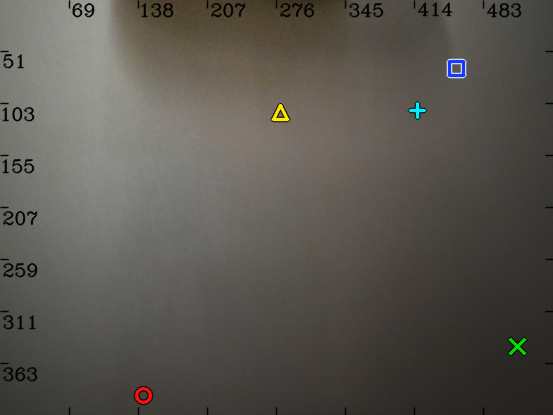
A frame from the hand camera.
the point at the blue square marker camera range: 41.0 cm.
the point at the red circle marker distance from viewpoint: 26.6 cm.
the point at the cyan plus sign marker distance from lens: 38.4 cm.
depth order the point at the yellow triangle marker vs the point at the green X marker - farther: The point at the yellow triangle marker.
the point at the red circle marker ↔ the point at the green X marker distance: 22.7 cm.
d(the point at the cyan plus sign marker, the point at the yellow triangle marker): 10.4 cm.
